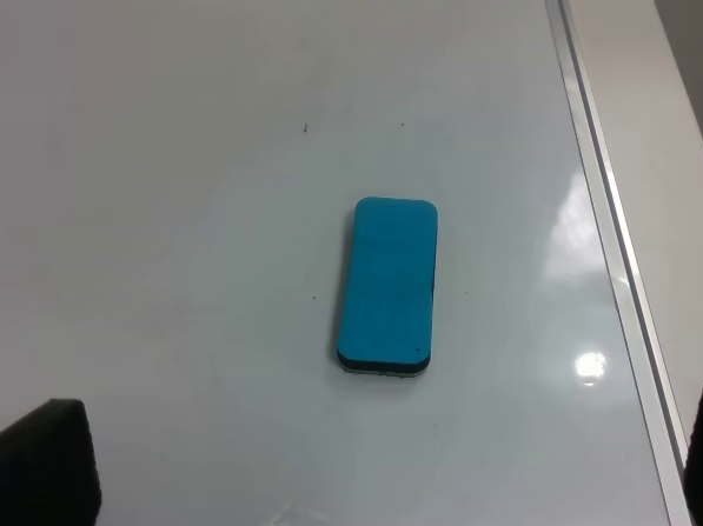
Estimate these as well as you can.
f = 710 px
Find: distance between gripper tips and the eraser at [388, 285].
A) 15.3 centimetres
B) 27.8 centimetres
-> B
